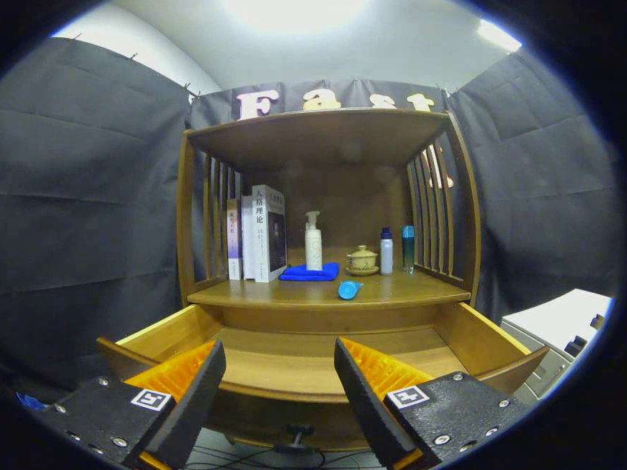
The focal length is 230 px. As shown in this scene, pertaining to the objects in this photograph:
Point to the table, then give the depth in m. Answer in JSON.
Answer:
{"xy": [420, 291], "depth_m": 0.418}

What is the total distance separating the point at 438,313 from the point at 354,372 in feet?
1.40

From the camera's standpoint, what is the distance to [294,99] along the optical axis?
139.8cm

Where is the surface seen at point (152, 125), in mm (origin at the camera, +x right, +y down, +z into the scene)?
(-852, -725, 934)

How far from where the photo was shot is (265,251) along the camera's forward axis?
1.850ft

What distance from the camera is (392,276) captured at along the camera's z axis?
0.59 meters

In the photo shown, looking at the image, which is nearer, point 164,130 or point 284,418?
point 284,418

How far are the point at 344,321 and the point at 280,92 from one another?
5.562 feet

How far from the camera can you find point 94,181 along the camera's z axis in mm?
617

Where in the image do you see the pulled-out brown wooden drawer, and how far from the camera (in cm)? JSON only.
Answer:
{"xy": [307, 361], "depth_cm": 35.0}

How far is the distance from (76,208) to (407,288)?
1110 millimetres

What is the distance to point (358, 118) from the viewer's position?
1.326 feet

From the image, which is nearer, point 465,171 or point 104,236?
point 465,171

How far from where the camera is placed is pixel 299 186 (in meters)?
0.75

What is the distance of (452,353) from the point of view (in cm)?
32.0

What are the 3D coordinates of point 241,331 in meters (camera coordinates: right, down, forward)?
(-0.154, 0.248, 0.461)

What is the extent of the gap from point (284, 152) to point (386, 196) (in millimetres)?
355

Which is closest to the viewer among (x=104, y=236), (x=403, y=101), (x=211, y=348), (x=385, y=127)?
(x=211, y=348)

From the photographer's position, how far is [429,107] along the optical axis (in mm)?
1242
